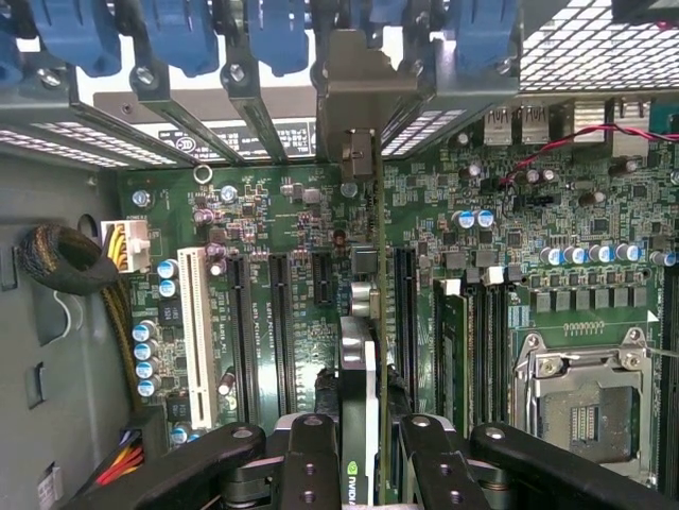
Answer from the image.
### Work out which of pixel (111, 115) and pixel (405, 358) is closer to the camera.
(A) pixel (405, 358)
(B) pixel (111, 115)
B

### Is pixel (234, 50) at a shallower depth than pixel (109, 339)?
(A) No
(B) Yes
B

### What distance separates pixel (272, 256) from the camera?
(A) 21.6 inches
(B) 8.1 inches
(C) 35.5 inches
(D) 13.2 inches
B

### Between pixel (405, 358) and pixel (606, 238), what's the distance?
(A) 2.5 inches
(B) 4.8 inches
B

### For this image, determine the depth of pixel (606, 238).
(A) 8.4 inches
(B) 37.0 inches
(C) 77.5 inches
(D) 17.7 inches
A

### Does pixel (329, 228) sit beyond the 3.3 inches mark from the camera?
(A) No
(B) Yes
B

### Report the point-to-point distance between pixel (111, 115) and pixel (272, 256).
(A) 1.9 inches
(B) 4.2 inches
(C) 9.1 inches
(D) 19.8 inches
B

